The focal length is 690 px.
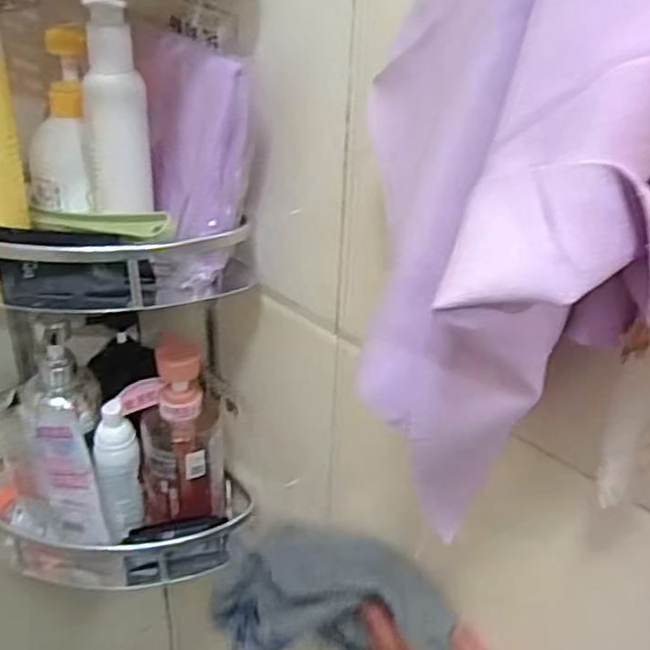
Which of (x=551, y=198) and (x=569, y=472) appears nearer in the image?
(x=551, y=198)

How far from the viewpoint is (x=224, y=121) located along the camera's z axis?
17.78 inches

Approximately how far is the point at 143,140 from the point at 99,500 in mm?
321

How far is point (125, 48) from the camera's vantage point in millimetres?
461

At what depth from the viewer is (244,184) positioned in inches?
19.40

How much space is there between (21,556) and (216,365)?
0.24m

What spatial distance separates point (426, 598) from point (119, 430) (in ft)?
0.95

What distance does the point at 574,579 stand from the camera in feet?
1.42

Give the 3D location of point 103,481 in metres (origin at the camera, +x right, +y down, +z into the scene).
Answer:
(-0.198, 0.138, 0.617)

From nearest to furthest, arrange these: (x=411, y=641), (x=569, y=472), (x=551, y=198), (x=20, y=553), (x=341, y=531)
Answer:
(x=551, y=198) < (x=569, y=472) < (x=411, y=641) < (x=341, y=531) < (x=20, y=553)

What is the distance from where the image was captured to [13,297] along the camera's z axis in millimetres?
488

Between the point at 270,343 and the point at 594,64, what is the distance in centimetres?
40.5

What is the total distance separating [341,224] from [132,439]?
29.1 cm

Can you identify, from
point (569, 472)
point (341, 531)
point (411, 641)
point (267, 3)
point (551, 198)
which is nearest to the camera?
point (551, 198)

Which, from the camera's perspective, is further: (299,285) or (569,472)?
(299,285)

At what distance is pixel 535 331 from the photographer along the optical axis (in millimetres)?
256

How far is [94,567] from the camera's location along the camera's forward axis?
2.242 feet

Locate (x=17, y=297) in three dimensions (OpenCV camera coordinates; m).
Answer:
(-0.220, -0.020, 0.487)

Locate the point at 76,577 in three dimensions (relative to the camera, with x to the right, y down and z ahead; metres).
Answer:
(-0.237, 0.239, 0.666)

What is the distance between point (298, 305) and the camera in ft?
1.74

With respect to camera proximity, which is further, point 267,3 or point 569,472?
point 267,3

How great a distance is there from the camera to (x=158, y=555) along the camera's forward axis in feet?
2.06

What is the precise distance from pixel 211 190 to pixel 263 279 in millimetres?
98
